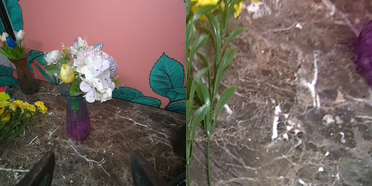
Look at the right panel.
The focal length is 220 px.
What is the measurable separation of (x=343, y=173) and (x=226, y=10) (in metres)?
0.217

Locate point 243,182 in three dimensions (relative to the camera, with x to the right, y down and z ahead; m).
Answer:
(-0.034, 0.086, 0.223)

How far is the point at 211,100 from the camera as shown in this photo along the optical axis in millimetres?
214

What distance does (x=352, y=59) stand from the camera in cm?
36.5

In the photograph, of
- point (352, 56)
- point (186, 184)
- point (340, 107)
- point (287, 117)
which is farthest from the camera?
point (352, 56)

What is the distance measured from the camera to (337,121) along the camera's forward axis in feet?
1.031

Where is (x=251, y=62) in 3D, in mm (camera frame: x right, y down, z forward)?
(-34, -35, 280)

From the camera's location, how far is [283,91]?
0.289m

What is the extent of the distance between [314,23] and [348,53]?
60 mm

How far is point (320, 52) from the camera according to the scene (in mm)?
341

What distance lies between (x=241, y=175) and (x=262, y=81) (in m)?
0.109

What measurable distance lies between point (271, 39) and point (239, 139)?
5.25 inches

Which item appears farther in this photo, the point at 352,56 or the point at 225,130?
the point at 352,56

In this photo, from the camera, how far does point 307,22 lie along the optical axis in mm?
350

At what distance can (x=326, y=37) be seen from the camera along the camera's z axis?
0.357 meters

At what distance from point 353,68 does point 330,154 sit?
4.85 inches

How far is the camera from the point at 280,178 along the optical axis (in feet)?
0.813

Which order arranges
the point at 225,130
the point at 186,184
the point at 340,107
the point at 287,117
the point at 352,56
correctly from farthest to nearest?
the point at 352,56
the point at 340,107
the point at 287,117
the point at 225,130
the point at 186,184

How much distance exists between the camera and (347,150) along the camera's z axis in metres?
0.307

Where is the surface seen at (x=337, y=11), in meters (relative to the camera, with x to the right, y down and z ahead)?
(0.073, -0.106, 0.387)

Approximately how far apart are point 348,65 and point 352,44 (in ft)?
0.113

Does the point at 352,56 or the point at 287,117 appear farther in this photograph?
the point at 352,56
